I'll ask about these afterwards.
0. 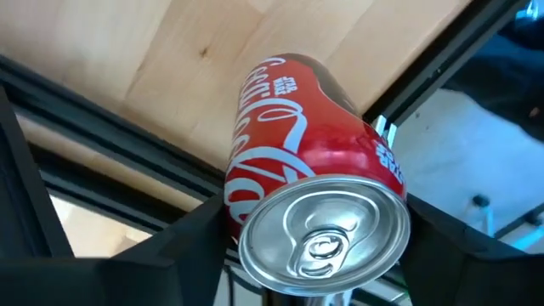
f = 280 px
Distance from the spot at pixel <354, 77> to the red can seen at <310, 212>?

14.5 cm

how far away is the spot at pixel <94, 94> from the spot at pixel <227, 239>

15.9 cm

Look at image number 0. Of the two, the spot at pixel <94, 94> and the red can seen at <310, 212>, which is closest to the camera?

The red can seen at <310, 212>

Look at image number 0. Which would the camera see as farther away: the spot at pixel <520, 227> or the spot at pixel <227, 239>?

The spot at pixel <520, 227>

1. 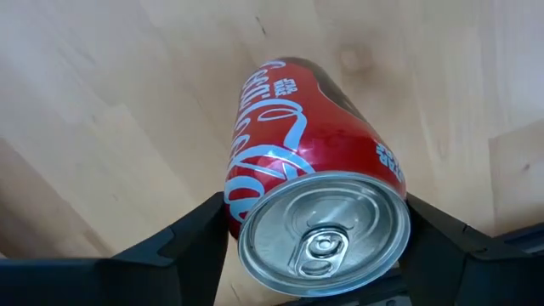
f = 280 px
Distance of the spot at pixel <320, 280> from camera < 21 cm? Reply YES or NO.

YES

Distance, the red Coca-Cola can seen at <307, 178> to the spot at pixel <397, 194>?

2.7 cm

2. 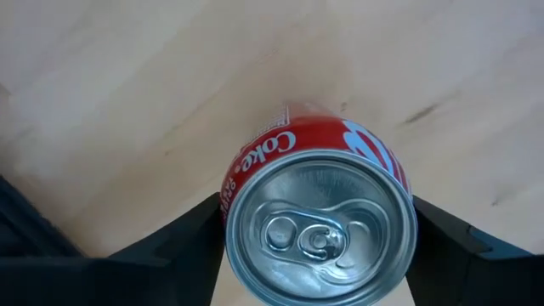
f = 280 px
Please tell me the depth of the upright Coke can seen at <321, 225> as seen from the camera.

7.7 cm

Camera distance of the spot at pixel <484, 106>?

18.7 cm

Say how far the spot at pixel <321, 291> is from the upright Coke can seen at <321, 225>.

2.1 cm

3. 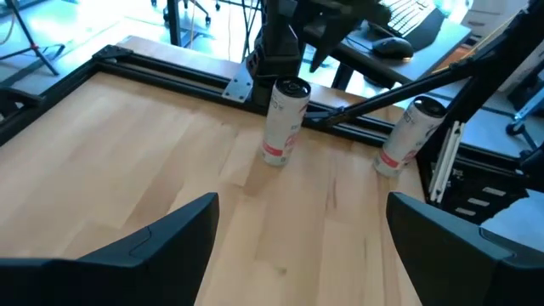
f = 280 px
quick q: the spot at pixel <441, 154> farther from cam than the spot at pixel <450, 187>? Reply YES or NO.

NO

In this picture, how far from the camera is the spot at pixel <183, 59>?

66.5 cm

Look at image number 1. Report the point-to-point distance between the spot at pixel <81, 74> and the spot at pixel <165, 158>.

7.7 cm

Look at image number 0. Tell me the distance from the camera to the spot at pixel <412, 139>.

120.8 cm

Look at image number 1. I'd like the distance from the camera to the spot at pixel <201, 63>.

17.9 cm

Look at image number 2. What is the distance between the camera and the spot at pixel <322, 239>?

7.8 cm

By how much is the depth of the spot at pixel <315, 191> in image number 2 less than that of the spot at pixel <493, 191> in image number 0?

135.2 cm

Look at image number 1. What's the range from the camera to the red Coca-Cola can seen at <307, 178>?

7.5 cm

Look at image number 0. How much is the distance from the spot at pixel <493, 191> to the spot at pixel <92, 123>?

179.0 cm

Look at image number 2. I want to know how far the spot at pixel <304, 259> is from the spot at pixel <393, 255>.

2.5 cm

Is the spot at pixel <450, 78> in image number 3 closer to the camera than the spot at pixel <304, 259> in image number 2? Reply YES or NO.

NO

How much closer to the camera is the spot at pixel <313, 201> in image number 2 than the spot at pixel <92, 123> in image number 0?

11.1 cm

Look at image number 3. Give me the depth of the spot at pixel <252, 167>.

49.0 cm

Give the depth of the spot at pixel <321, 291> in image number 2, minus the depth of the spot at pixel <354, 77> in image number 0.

-11.3 cm

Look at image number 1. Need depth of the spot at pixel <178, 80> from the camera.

18.3 cm

